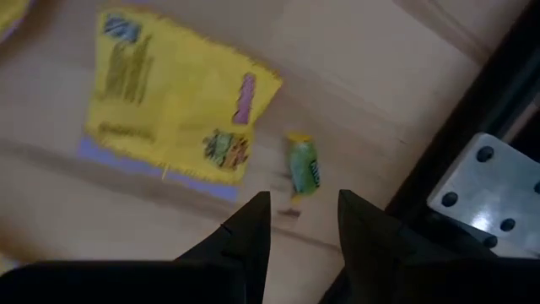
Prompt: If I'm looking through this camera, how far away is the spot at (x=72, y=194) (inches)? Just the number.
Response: 5.6

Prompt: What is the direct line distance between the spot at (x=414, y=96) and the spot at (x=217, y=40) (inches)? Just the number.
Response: 4.4

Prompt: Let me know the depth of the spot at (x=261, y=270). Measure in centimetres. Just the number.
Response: 8.2

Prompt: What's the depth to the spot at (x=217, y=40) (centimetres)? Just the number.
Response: 12.4

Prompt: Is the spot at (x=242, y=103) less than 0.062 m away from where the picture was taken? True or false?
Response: False

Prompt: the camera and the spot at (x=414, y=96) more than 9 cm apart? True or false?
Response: True

